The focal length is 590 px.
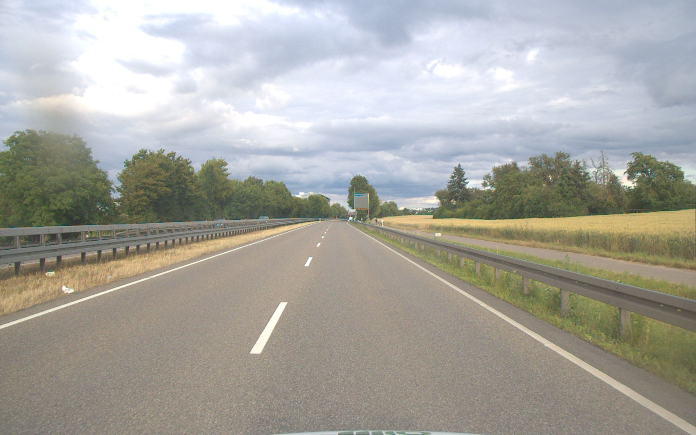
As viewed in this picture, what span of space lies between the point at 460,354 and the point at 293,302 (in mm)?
4512

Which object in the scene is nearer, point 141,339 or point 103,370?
point 103,370

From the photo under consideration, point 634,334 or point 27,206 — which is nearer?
point 634,334

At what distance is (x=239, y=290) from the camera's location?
40.0 ft

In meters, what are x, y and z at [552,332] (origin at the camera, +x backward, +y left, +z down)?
(-7.88, -2.68, 1.52)

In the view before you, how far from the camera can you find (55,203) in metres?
55.7

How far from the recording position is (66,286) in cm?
1208

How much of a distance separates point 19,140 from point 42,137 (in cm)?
331

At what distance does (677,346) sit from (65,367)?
677 cm

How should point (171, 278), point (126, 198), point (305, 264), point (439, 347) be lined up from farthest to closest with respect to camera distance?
point (126, 198)
point (305, 264)
point (171, 278)
point (439, 347)

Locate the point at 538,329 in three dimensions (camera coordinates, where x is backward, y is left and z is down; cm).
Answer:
(-805, -254, 152)

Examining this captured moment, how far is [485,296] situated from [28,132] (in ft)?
192

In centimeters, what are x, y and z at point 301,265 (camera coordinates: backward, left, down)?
(-1842, 165, 156)

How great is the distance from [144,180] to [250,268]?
49441 millimetres

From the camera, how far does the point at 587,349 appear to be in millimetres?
6916

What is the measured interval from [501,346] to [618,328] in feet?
6.50

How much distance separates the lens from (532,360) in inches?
247

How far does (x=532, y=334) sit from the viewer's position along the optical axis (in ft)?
25.3

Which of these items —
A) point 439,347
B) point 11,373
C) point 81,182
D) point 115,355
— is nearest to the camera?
point 11,373

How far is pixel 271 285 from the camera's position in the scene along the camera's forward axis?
13300mm

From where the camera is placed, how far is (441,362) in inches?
244

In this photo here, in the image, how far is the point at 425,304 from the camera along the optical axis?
10.5m

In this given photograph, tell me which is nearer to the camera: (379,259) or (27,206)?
(379,259)
